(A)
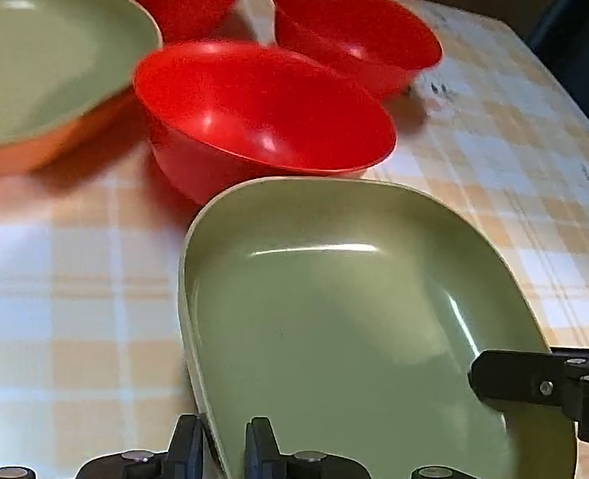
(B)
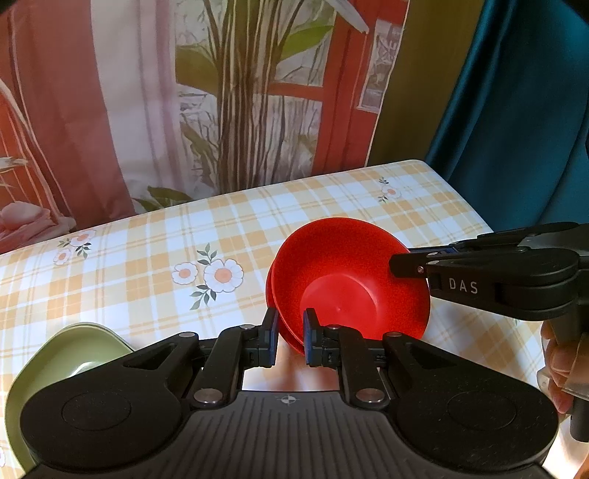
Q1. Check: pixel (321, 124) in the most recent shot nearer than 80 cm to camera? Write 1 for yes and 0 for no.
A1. 1

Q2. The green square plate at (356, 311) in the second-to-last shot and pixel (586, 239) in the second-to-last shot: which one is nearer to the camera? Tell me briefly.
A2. The green square plate at (356, 311) in the second-to-last shot is closest.

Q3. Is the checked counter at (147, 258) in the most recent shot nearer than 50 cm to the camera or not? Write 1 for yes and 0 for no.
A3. 1

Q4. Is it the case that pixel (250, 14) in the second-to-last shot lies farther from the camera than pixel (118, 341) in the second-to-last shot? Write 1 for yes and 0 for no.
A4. 1

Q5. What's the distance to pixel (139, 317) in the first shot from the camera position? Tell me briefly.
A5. Roughly 20 cm from the viewpoint.

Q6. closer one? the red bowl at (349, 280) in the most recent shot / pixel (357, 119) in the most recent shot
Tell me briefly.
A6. The red bowl at (349, 280) in the most recent shot is closer to the camera.

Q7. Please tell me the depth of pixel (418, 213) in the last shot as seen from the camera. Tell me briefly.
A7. Maybe 33 cm.

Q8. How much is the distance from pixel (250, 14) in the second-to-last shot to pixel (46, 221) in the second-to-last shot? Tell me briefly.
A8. Roughly 24 cm.

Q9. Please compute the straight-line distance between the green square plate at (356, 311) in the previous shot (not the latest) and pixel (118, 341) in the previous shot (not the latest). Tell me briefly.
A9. It's about 8 cm.

